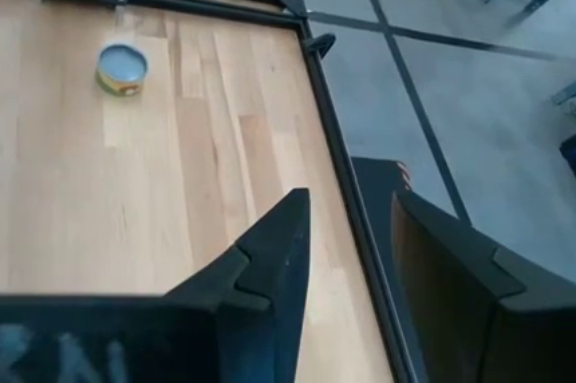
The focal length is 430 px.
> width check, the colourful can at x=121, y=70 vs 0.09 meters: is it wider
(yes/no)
No.
